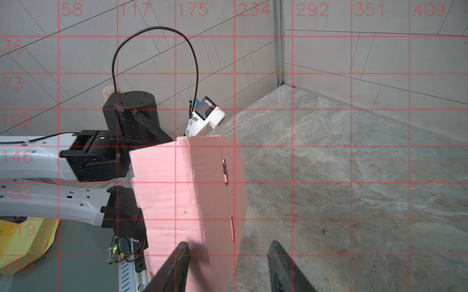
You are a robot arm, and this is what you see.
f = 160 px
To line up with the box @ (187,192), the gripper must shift left.
